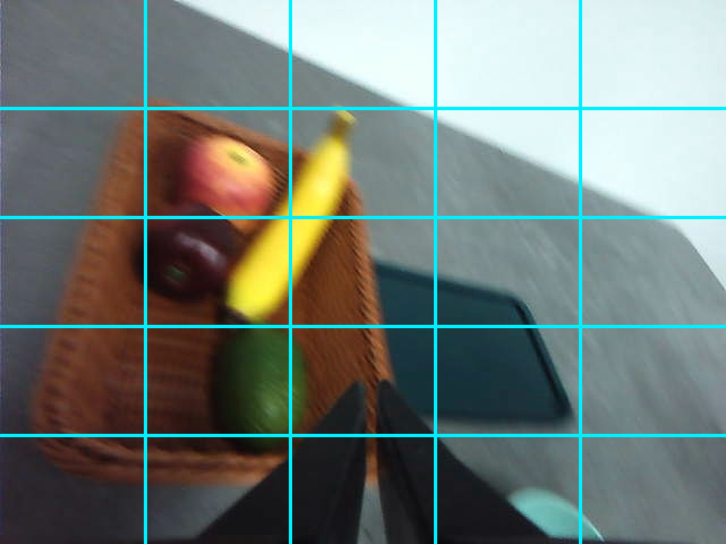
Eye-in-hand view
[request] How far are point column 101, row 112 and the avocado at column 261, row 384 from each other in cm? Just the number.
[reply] 30.0
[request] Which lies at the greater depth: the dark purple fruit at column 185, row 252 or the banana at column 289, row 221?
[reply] banana
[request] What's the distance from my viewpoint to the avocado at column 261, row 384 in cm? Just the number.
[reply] 29.9
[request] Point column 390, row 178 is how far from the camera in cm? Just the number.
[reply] 62.6
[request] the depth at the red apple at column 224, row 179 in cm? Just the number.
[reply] 36.4
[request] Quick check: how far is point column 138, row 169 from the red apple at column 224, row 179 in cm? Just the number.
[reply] 5.8
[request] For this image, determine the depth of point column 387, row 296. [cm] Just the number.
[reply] 48.6
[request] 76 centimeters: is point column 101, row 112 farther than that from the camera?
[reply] No
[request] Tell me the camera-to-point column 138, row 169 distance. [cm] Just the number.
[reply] 35.9
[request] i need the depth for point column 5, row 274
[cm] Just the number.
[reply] 31.7
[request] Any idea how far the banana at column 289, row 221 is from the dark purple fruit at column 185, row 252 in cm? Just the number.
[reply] 9.2
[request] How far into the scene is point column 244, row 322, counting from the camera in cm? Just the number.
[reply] 34.2
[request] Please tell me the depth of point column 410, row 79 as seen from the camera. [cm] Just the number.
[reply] 74.4
